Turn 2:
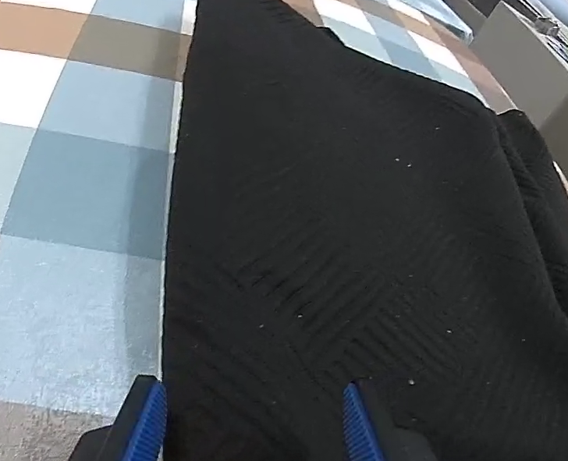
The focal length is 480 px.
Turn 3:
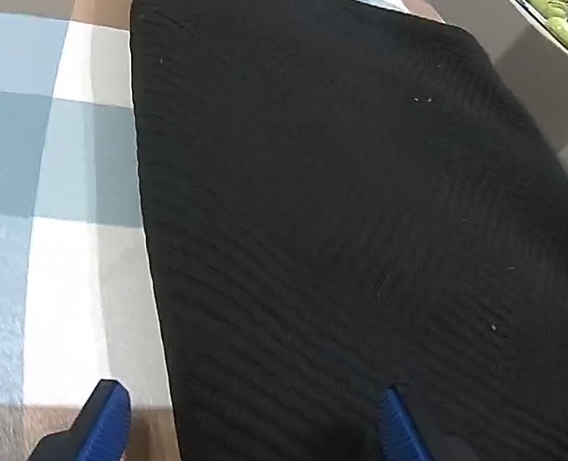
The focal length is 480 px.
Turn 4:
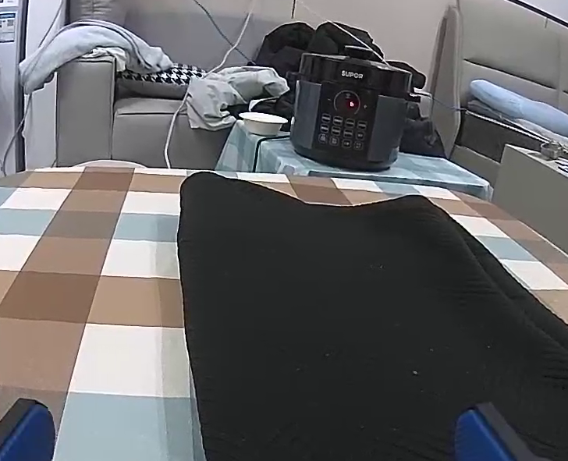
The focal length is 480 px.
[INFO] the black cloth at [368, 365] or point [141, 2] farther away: point [141, 2]
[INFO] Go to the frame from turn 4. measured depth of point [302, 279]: 365 mm
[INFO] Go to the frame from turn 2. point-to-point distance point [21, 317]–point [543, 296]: 254 mm
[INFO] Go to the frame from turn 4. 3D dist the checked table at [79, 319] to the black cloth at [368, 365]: 189 mm
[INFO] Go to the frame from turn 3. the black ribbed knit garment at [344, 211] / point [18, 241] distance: 124 mm
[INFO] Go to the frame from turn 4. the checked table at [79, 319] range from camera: 297 mm
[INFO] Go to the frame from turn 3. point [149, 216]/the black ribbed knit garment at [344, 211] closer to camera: point [149, 216]
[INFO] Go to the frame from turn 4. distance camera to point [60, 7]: 1591 mm
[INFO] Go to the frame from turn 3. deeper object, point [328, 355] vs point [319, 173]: point [319, 173]
